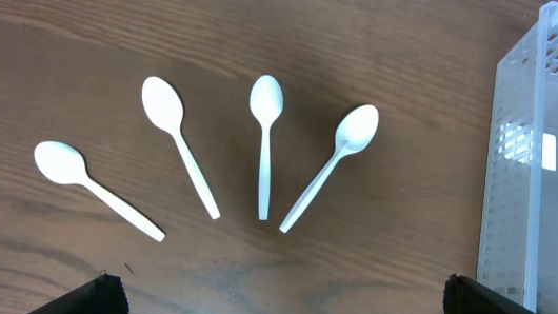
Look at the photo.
Q: Want the white basket at [547, 218] closer to the image centre? Push it from which side, right or left?
A: right
Q: If this picture were projected onto a screen, which side would the white basket at [547, 218] be on for the audience in front: right or left?
A: right
